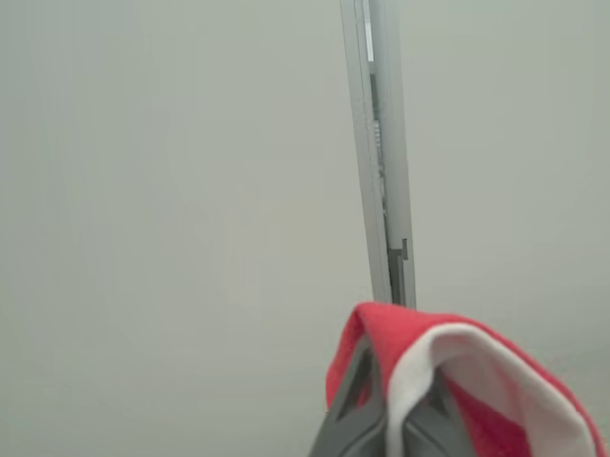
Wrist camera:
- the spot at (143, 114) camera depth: 25.7 inches.
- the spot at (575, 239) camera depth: 31.0 inches.
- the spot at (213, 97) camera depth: 26.2 inches.
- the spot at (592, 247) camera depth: 31.4 inches.
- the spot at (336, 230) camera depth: 28.4 inches.
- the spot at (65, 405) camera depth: 26.9 inches.
